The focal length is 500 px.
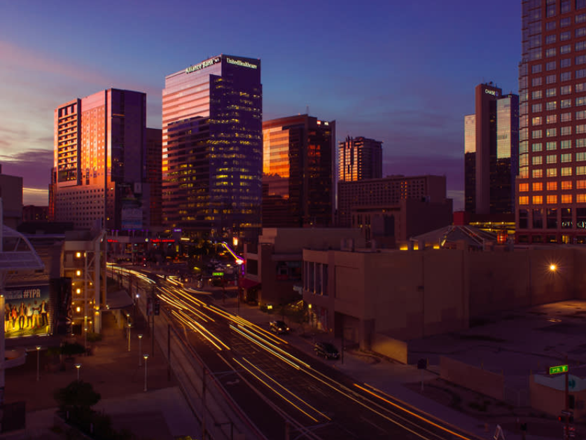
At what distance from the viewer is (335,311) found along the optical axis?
5791 centimetres

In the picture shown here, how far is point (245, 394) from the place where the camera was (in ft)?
124

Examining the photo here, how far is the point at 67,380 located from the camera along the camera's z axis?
133ft

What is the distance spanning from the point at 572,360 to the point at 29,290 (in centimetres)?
4993

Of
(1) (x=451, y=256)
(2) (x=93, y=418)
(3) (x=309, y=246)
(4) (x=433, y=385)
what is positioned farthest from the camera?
(3) (x=309, y=246)

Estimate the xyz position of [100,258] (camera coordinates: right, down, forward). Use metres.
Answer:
(-23.91, 4.84, 62.03)

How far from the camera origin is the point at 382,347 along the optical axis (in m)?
50.1

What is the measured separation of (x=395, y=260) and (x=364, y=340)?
9196mm

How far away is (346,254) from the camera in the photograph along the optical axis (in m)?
55.9

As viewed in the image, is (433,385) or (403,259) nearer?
(433,385)

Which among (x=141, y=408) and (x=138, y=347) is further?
(x=138, y=347)

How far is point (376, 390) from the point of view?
39.1 meters

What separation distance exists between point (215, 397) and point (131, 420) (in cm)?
703

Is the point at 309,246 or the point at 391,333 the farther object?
the point at 309,246

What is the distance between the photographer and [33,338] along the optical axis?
143 feet

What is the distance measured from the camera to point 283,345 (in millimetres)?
54239

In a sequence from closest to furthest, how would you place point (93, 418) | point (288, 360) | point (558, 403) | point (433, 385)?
point (93, 418), point (558, 403), point (433, 385), point (288, 360)

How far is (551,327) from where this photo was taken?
6346 centimetres

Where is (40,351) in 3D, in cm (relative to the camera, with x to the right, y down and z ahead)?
(-2239, 1164, 4412)

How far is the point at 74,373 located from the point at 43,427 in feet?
44.8

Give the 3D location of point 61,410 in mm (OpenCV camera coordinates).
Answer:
(-13263, 10926, 28526)

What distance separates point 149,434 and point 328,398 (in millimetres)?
13337

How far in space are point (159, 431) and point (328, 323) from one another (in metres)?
31.8
